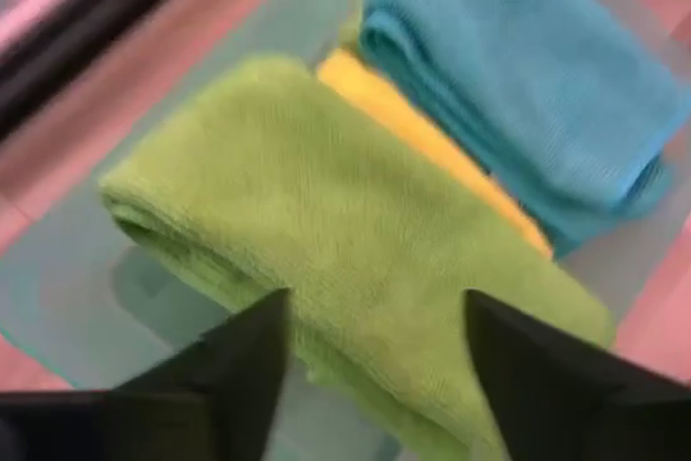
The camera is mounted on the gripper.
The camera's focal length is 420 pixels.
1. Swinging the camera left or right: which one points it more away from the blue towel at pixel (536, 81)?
left
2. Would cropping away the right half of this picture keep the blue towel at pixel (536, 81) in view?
no
